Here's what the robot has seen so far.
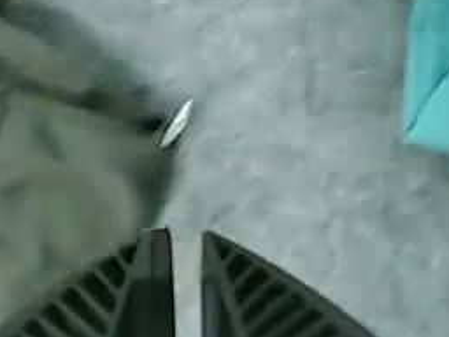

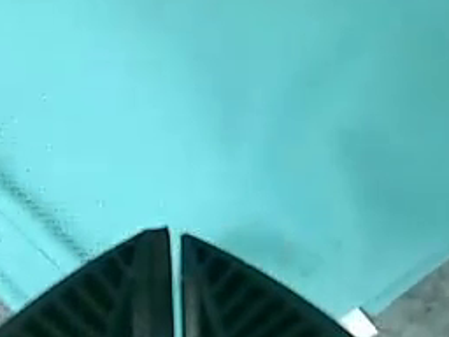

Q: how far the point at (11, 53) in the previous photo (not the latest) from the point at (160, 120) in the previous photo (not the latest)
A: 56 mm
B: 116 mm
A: A
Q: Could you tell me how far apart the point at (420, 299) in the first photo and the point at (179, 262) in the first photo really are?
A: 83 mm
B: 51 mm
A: A
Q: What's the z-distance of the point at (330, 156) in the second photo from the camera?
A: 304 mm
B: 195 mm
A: B
